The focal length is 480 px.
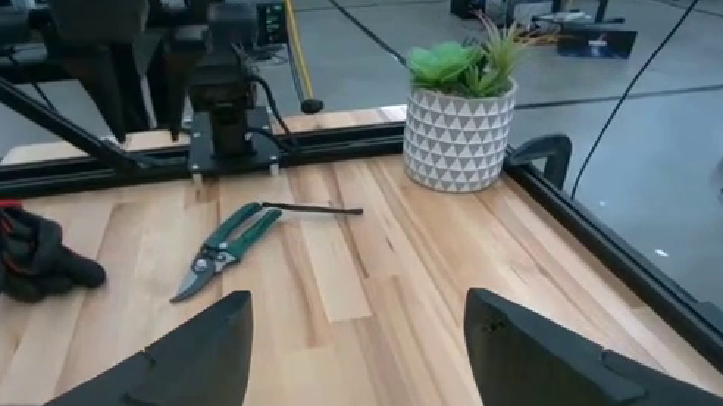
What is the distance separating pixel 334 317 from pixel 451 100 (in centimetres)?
28.8

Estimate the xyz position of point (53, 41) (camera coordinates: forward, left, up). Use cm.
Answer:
(30.5, 20.7, 10.9)

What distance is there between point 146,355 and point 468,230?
0.515 meters

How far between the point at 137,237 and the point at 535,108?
3.114 m

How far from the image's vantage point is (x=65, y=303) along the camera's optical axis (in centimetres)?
43.7

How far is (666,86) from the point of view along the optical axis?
11.672ft

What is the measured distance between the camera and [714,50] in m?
4.223

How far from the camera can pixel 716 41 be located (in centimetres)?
442.8

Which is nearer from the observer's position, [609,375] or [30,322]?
[609,375]

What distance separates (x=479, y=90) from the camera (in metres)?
0.578

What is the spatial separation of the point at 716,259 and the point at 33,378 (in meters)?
2.233

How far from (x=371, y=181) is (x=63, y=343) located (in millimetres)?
406

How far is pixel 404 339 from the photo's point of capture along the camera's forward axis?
41.4 centimetres

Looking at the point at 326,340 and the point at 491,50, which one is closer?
the point at 326,340

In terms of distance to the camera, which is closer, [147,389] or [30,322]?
[147,389]

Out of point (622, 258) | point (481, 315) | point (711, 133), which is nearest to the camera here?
point (481, 315)

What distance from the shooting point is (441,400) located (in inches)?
14.28

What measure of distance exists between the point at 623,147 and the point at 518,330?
3020mm

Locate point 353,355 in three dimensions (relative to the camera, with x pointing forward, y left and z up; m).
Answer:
(0.398, 0.007, -0.129)

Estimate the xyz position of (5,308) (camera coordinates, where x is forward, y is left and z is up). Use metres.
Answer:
(0.428, 0.350, -0.103)

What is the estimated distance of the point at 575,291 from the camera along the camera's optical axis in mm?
474

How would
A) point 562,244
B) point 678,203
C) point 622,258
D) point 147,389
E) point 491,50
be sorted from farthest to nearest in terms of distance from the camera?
point 678,203, point 491,50, point 562,244, point 622,258, point 147,389

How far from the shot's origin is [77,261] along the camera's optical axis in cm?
45.5
